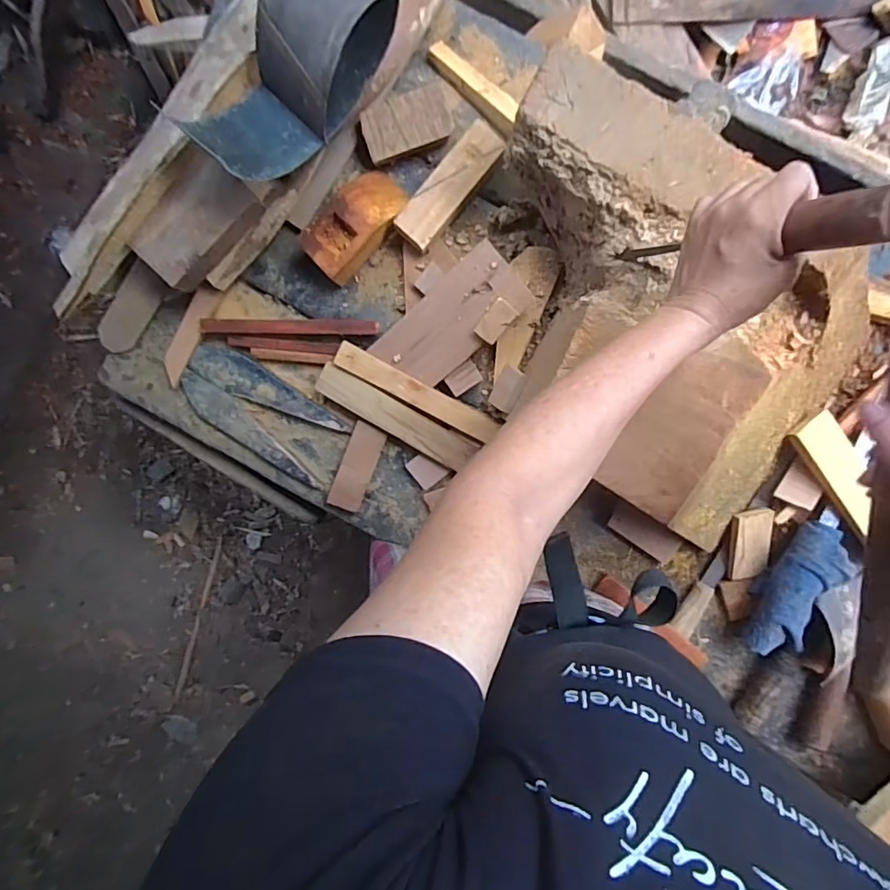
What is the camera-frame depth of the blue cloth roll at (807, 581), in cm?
62.2
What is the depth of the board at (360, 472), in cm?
67.0
